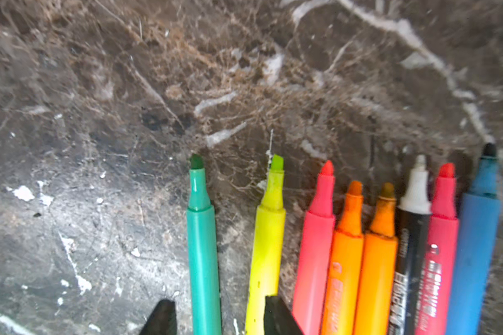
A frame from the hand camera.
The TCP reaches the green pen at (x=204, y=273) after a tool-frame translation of 0.8 centimetres to the left, 2.6 centimetres down and 3.9 centimetres forward.
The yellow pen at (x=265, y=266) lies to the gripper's right.
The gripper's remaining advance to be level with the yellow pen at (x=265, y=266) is 4.2 centimetres.
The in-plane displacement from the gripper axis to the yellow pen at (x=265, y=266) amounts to 2.3 centimetres to the right and 2.4 centimetres down.
